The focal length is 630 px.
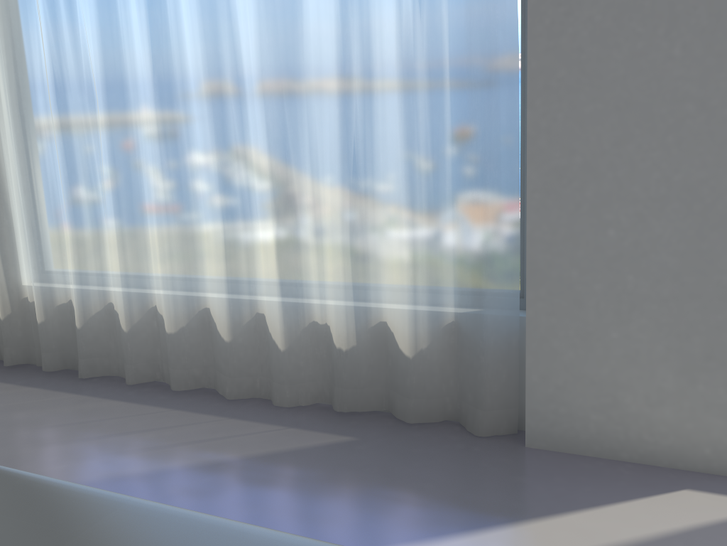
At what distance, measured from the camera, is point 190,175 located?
3085mm

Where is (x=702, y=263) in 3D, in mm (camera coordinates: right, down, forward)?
(1158, -33, 2151)

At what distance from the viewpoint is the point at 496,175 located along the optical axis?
2.43 meters

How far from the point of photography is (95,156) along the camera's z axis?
3.29 m

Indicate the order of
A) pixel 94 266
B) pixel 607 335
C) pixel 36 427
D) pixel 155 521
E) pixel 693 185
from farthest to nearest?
pixel 94 266, pixel 36 427, pixel 607 335, pixel 693 185, pixel 155 521

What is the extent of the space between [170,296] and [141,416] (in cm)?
60

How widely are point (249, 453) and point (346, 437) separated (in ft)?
1.35

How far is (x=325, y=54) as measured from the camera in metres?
2.64

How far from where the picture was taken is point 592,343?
235cm

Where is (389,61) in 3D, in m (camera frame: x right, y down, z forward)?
(0.10, -0.85, 2.54)

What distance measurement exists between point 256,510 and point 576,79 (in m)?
1.86

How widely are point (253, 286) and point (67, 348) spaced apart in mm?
1382

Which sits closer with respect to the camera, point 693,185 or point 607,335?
point 693,185

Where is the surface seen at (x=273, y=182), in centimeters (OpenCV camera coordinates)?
(-40, -40, 281)

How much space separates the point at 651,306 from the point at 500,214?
2.10 ft

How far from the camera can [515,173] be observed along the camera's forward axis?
2442 millimetres

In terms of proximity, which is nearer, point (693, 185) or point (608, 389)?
point (693, 185)

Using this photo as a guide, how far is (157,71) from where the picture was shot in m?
2.98

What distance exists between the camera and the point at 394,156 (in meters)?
2.59

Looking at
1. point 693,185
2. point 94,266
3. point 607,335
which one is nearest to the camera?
point 693,185

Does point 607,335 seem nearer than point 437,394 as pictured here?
Yes

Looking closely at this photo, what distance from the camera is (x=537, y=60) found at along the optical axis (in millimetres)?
2244

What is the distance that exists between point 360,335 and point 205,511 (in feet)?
3.27
